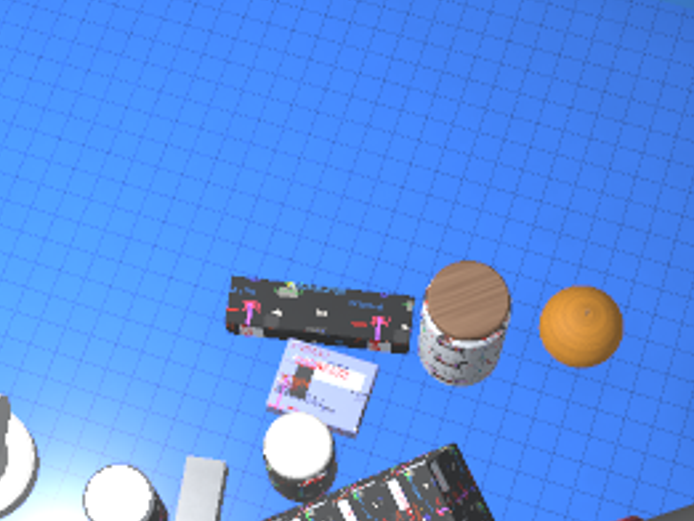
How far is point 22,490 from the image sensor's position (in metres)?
1.490

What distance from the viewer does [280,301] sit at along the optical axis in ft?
5.080

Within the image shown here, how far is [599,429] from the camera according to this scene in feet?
5.048

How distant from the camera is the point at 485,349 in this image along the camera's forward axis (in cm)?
144.6

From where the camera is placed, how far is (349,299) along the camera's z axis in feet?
5.081

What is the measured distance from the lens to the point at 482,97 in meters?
1.668

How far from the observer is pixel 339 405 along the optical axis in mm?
1521

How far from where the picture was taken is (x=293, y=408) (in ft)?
4.987

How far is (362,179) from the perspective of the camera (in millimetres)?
1636
